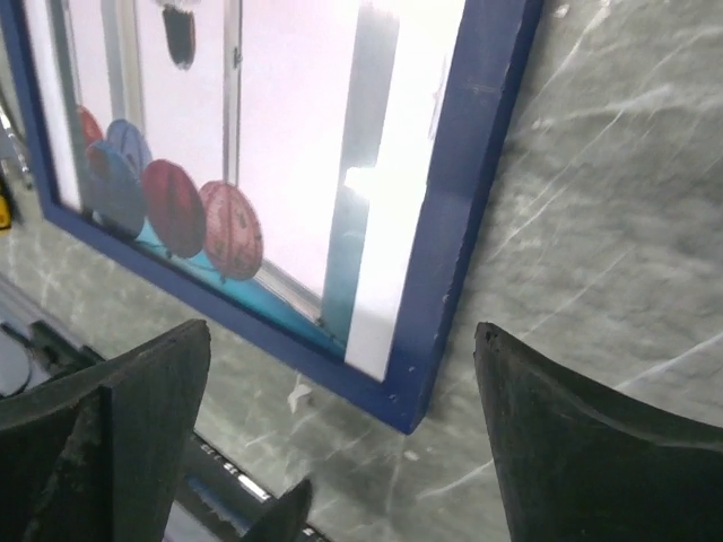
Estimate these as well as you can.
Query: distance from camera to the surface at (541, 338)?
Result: 8.3 inches.
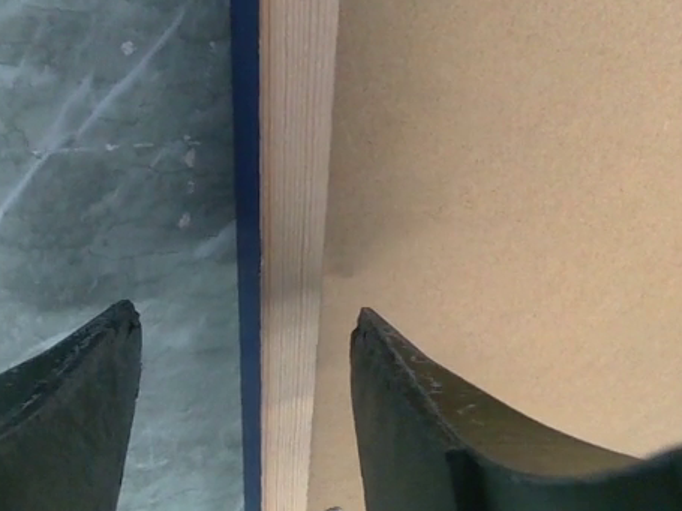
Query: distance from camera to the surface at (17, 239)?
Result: 5.2 inches.
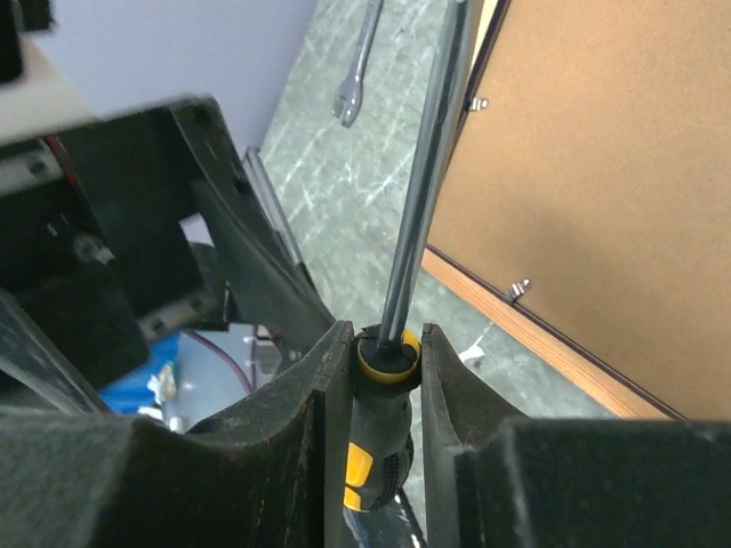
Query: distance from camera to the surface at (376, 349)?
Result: 5.1 inches.
